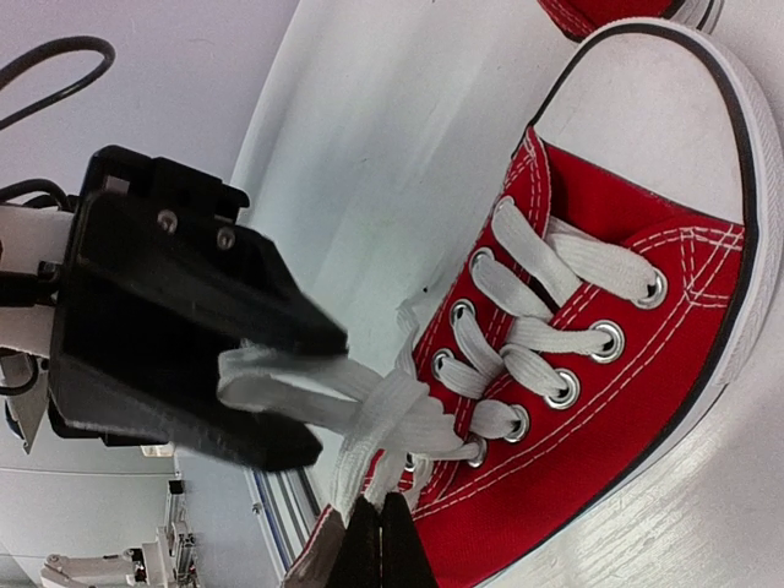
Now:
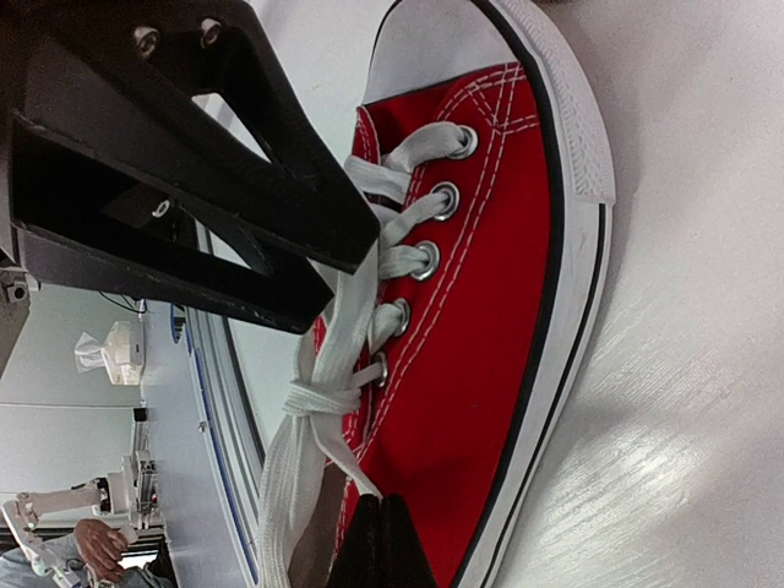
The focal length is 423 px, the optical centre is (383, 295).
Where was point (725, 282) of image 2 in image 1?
out of view
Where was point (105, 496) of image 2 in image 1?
[140, 567]
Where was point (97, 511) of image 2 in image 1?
[131, 581]
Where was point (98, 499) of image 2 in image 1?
[132, 569]
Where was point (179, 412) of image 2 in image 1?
[223, 487]
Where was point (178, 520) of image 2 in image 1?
out of view
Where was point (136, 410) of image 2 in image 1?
[171, 483]
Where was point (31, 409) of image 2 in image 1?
[59, 477]
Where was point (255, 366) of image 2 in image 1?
hidden
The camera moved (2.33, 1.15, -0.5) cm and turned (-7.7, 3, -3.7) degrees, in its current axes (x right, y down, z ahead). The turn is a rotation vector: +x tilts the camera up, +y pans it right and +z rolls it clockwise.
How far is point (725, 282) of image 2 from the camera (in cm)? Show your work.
Same point in image 1: out of view, so can't triangulate
Depth by eye: about 8.2 cm
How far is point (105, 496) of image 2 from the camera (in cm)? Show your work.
Same point in image 1: (140, 567)
Lens distortion: too large to triangulate
Depth by eye: about 78.8 cm
